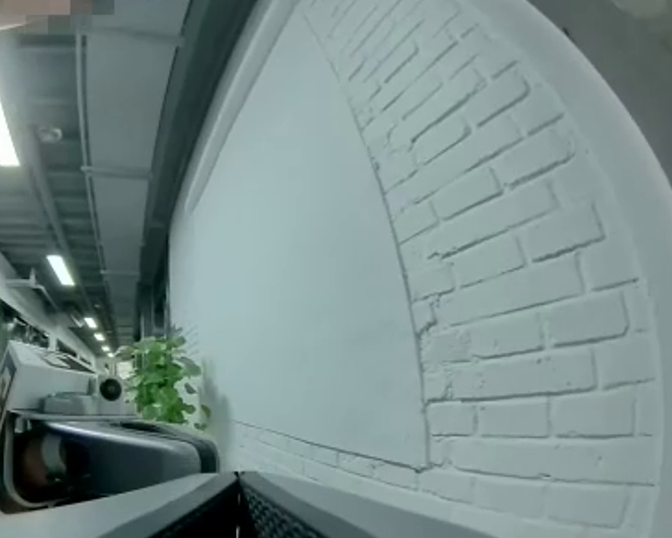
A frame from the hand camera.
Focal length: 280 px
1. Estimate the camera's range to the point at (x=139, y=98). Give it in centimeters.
Around 132.2 cm.
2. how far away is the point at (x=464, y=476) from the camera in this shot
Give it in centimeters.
41.5 cm or so.
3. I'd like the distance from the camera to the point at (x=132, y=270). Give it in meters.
It's roughly 2.656 m from the lens.
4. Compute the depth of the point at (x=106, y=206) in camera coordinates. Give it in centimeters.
Its depth is about 181.2 cm.
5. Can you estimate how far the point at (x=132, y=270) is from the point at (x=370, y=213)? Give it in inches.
It's about 121.3 in.
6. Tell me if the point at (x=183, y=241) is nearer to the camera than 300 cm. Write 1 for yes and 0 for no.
1
